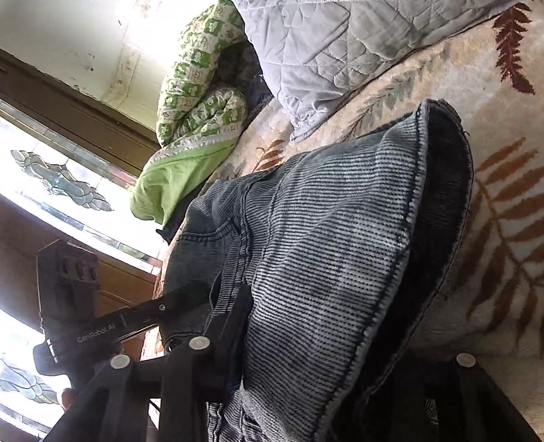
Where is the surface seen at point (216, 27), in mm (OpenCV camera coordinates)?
(-123, -398, 446)

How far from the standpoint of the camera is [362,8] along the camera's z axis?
8.33 inches

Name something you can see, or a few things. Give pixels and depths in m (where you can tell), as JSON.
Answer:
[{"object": "window", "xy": [29, 175]}, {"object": "pants", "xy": [328, 261], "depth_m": 0.073}]

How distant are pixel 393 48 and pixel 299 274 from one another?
0.980 ft

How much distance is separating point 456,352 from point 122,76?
1349 millimetres

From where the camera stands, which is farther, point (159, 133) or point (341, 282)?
point (159, 133)

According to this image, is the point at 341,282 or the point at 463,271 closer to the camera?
the point at 341,282

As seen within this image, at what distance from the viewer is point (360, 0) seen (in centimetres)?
20.7

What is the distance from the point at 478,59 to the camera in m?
0.168

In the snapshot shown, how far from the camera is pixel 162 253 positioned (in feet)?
3.589

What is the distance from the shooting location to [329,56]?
0.920ft

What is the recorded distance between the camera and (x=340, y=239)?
0.073m

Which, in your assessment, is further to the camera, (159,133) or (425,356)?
(159,133)

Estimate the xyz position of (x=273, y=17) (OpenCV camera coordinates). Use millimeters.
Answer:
(-4, -297, 313)

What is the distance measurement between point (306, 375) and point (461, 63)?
294 millimetres

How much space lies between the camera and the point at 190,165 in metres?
0.570

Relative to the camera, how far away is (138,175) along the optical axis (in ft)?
3.544

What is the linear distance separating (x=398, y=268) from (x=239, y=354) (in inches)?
2.19
